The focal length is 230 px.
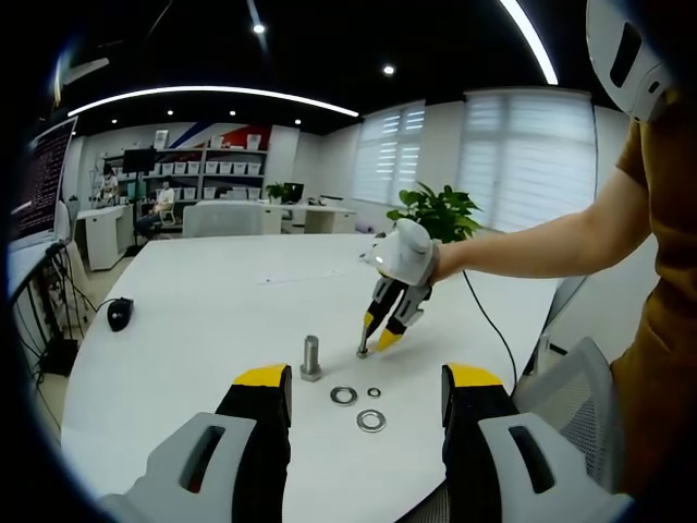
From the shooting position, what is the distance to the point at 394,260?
0.28 m

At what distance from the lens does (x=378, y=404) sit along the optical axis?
0.27 metres

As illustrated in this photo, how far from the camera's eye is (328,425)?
22.6cm

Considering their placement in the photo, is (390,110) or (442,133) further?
(390,110)

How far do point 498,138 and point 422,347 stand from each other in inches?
111.15

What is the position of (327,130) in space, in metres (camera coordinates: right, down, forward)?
(-0.803, -3.514, 5.185)

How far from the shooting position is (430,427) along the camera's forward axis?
0.23 m

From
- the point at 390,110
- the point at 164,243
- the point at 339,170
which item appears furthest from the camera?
the point at 339,170

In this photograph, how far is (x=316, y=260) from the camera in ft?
2.73

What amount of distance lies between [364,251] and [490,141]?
239.5 centimetres

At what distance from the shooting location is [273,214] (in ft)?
8.91

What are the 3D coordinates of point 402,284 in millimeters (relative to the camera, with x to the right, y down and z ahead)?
(69, 29, 356)

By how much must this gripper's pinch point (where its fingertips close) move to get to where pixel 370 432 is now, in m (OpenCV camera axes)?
(0.011, 0.140, 0.108)

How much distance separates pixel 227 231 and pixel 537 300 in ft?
4.92

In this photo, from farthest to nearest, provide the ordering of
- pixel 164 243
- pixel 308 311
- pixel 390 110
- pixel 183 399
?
pixel 390 110 → pixel 164 243 → pixel 308 311 → pixel 183 399

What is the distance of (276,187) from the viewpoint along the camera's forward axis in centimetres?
302.2

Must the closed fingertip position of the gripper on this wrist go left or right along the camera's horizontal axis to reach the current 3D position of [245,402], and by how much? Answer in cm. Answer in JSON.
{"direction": "left", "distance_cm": 4.8}

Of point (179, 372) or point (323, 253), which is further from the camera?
point (323, 253)

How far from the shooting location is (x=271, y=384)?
8.5 cm

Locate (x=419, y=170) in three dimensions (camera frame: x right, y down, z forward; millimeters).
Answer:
(900, -1402, 3091)

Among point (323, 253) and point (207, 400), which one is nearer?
point (207, 400)

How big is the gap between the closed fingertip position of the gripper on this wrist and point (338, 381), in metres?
0.22

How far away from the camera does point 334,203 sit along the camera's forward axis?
13.527ft

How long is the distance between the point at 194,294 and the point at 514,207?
273.8 cm

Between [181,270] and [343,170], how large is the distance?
186.69 inches

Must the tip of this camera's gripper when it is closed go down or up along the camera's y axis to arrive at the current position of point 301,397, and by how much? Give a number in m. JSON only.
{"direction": "down", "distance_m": 0.114}

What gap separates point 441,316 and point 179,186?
5.10 metres
